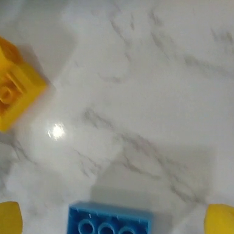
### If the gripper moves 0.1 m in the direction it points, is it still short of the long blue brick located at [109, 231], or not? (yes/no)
No.

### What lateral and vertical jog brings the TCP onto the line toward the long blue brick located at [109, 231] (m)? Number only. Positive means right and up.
(-0.003, -0.079)

